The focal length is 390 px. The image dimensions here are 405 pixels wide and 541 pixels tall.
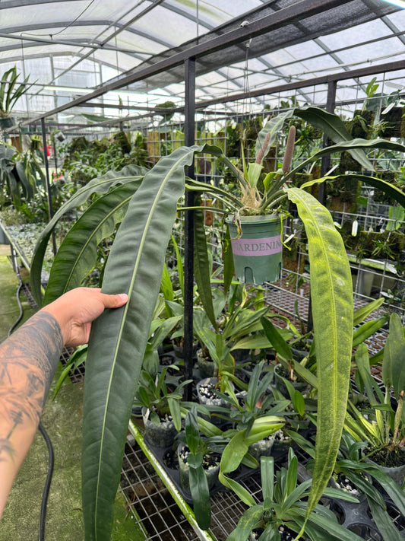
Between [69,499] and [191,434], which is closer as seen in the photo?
[191,434]

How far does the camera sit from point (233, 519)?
1040mm

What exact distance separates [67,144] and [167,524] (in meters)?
3.51

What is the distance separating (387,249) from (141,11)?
612 centimetres

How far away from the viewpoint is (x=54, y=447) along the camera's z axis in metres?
1.66

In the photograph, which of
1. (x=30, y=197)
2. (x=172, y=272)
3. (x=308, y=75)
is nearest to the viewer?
(x=172, y=272)

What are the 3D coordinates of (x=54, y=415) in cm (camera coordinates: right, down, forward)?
(-71, 70, 186)

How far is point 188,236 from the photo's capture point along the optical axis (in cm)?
103

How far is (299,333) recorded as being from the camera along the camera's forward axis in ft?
5.16

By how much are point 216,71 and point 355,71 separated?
766 cm

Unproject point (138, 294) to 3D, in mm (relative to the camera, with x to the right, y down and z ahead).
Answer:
(-81, 30, 492)

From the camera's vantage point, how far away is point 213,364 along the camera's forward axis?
1431 mm

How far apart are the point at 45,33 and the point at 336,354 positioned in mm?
8045

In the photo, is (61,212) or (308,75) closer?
(61,212)

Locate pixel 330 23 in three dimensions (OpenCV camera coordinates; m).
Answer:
(0.47, -0.90, 1.40)

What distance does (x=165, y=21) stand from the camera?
20.5 ft

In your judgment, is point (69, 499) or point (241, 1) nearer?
point (69, 499)

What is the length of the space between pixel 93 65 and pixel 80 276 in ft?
32.5

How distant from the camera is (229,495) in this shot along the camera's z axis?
3.57 feet

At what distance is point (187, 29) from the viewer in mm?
6391

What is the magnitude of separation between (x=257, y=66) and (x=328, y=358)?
26.4ft

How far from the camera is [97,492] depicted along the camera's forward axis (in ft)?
1.36

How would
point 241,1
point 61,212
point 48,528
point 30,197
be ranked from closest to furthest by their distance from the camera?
point 61,212, point 48,528, point 30,197, point 241,1
